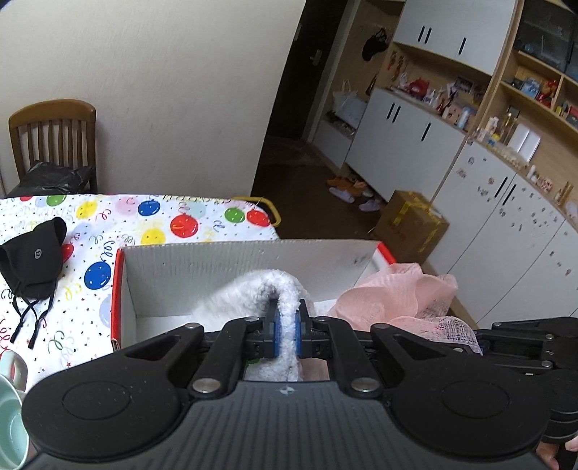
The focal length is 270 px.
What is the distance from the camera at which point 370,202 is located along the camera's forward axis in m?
2.25

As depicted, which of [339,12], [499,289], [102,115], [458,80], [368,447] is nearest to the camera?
[368,447]

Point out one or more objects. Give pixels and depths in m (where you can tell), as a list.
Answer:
- pale green cup [11,416]
- fluffy white towel [253,293]: 0.146 m
- pink mesh cloth [397,297]
- balloon-print cloth [163,220]: 0.384 m
- red-edged cardboard box [217,260]: 0.244 m

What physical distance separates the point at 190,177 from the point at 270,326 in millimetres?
1175

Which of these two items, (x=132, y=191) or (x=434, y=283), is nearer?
(x=434, y=283)

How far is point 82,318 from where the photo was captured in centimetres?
23.2

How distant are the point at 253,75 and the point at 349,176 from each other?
1701mm

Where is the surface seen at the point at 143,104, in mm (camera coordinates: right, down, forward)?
(-549, -526, 837)

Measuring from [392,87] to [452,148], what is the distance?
3.032 feet

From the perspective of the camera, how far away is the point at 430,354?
7.3 centimetres

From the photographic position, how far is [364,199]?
2306 millimetres

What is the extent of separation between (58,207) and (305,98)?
9.213ft

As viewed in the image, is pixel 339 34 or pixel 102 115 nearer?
pixel 102 115

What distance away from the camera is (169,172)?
1.09 metres

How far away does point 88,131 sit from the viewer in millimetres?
708

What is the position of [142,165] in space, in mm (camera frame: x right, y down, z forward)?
(-616, -324, 1007)

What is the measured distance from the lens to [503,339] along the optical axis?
5.80 inches

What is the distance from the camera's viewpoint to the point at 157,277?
0.757ft
